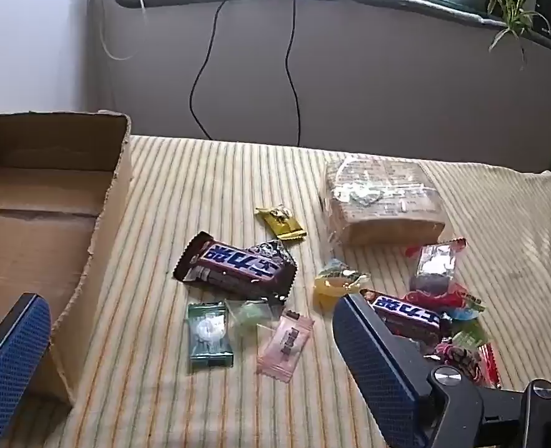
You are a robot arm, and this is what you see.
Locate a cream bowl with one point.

I don't see a cream bowl.

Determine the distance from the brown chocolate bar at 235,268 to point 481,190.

34.6cm.

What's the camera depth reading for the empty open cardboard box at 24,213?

27.6cm.

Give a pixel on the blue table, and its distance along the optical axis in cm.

There isn't a blue table in this view.

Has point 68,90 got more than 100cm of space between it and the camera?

No.

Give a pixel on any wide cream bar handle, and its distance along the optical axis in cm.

No wide cream bar handle in view, so I can't say.

